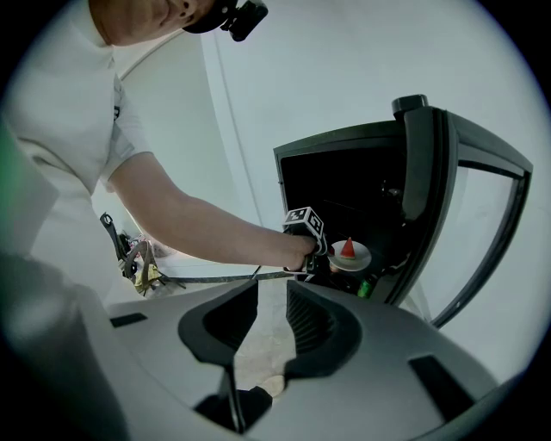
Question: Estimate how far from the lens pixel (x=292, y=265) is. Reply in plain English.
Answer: Pixel (x=292, y=265) sits 27.8 cm from the camera.

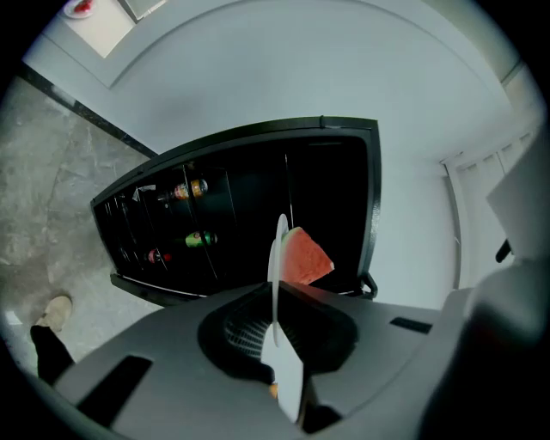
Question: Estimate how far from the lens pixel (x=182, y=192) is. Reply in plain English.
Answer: Pixel (x=182, y=192) sits 40.1 cm from the camera.

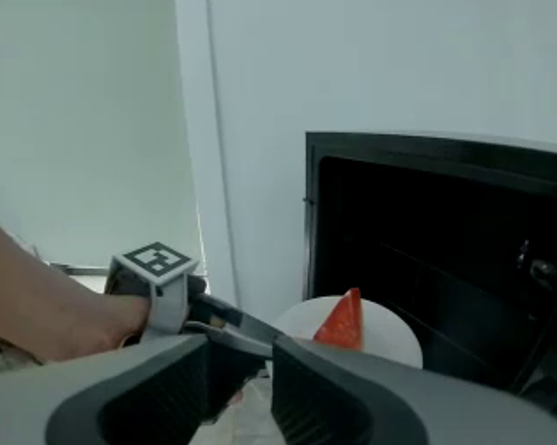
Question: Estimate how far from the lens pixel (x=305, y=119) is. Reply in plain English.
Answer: Pixel (x=305, y=119) sits 74.8 cm from the camera.

